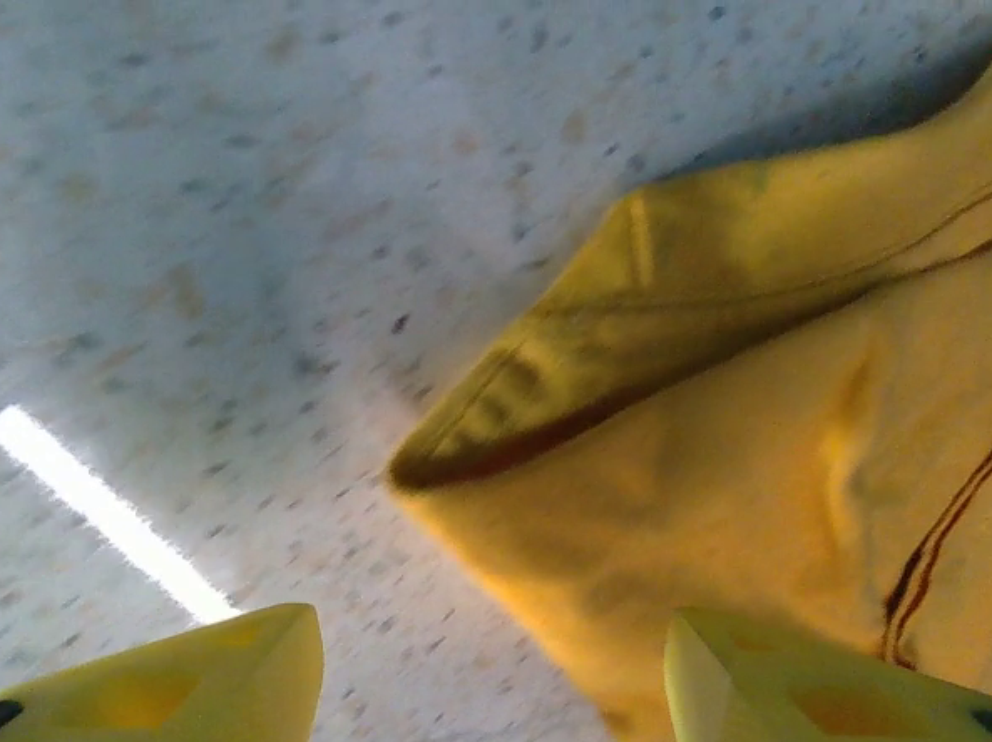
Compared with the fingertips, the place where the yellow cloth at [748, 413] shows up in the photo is higher.
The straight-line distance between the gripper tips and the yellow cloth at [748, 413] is 0.06m.
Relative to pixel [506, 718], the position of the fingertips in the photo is higher.
